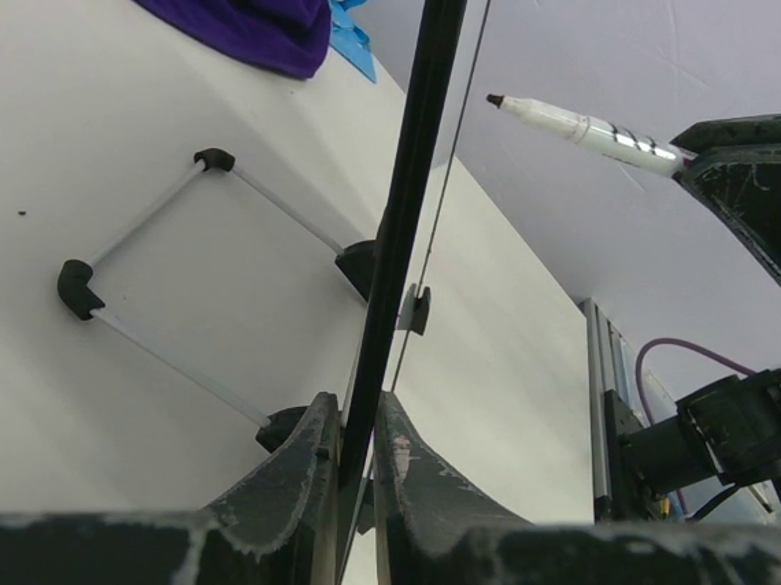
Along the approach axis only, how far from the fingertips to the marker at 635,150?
3.4 inches.
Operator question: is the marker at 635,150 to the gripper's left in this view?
No.
